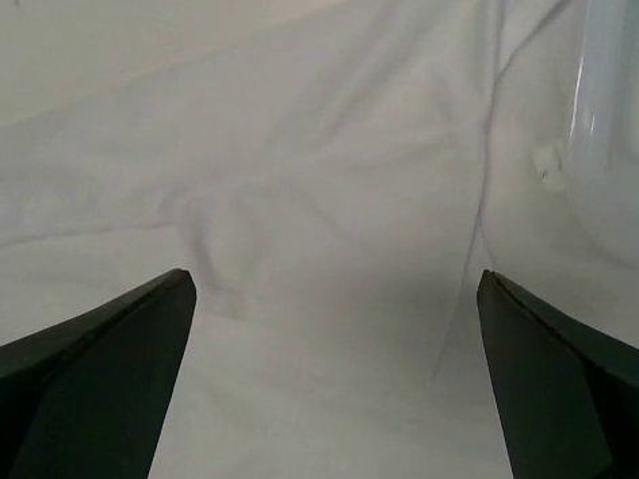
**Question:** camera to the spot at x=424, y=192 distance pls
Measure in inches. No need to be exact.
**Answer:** 11 inches.

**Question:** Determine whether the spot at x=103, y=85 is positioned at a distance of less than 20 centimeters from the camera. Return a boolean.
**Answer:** False

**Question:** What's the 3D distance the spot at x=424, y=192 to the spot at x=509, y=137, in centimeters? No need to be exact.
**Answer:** 5 centimeters.

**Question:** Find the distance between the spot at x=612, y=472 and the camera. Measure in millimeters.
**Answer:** 71 millimeters.

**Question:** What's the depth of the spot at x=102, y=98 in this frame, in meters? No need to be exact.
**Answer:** 0.33 meters.

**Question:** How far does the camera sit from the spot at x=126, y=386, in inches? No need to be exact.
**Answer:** 4 inches.

